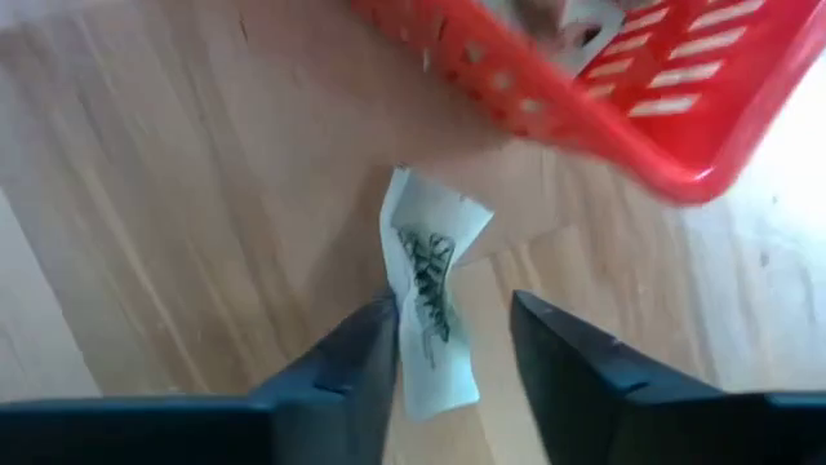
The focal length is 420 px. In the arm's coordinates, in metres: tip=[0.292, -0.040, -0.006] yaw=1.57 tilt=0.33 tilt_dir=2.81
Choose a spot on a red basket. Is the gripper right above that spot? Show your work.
Red basket: at (669, 107)
Spot straight below the gripper: (455, 300)
Error right in the picture ≈ 0.031 m
Error up in the picture ≈ 0.043 m
Picture right, in the arm's axes = (cos(yaw), sin(yaw)) = (cos(1.57), sin(1.57)) = (0.001, 1.000)
Picture up, in the arm's axes = (-sin(yaw), cos(yaw)) = (-1.000, 0.001)
Move = error right · picture right + error up · picture up = 0.031 · (0.001, 1.000) + 0.043 · (-1.000, 0.001) = (-0.043, 0.031) m
New position = tip + move = (0.292, -0.040) + (-0.043, 0.031) = (0.249, -0.009) m
Distance to move = √((-0.043)² + 0.031²) = 0.053 m
Lined up (within 0.02 m)? 0.053 ≥ 0.02, so no
